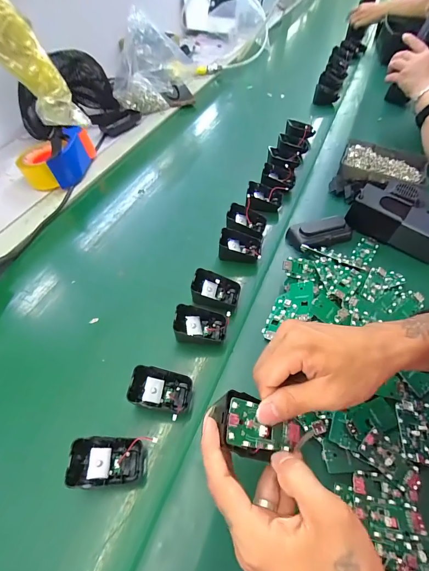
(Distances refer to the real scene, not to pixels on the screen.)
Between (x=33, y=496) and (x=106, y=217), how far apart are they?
51.7 cm

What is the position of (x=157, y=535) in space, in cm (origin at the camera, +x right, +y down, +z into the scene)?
(-5.3, 23.4, 29.3)

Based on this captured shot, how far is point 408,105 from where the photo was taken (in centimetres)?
87.8

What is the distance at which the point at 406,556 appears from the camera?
0.284 m

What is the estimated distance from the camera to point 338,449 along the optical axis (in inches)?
13.16

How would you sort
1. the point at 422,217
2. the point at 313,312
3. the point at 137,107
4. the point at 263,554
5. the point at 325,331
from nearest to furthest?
1. the point at 263,554
2. the point at 325,331
3. the point at 313,312
4. the point at 422,217
5. the point at 137,107

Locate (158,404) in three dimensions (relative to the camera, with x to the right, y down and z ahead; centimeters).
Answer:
(-6.4, 13.5, 35.5)

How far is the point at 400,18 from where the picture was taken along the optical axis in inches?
50.45

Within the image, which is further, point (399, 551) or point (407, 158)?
point (407, 158)

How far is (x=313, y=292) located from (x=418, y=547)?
0.921ft

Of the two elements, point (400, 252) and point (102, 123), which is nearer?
point (400, 252)

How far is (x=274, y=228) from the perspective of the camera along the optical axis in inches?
22.90

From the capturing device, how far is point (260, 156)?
0.940 metres

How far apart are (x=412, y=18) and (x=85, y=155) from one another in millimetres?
1581

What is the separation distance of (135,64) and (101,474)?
90.1cm

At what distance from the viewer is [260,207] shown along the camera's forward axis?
57.9 centimetres

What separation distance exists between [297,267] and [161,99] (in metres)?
0.654

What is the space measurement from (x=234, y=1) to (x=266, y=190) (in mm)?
1010

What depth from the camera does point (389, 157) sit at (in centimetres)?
64.8

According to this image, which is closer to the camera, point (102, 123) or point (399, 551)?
point (399, 551)

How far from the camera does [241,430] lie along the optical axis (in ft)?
0.774

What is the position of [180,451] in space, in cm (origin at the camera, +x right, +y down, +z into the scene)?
(-3.7, 18.1, 34.3)

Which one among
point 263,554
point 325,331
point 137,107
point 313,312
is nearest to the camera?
point 263,554
